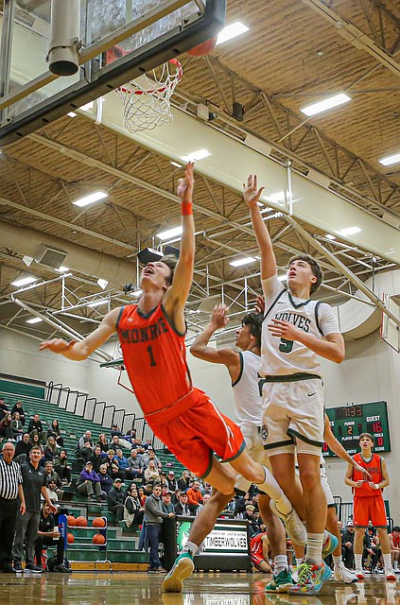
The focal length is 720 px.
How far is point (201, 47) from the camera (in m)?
5.945
